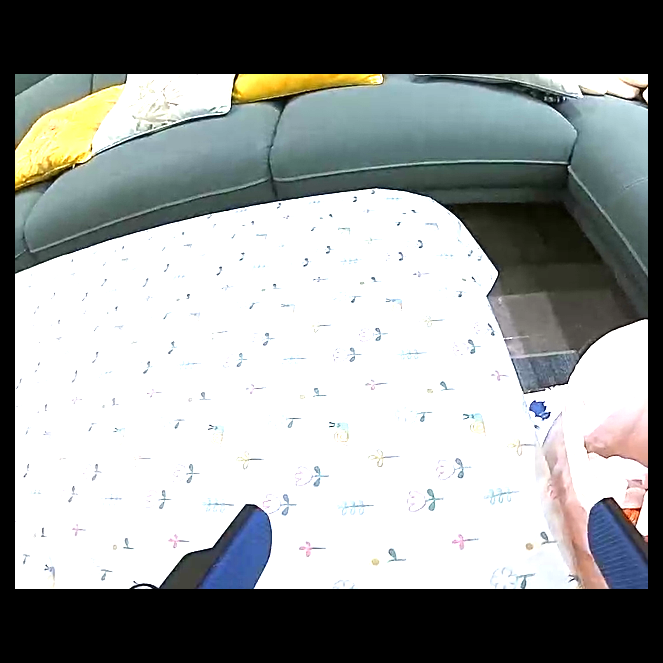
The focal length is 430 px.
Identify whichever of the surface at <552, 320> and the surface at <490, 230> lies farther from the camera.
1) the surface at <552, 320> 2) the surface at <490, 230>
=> 2
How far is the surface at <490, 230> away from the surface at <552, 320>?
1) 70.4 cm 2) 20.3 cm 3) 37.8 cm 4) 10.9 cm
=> 3
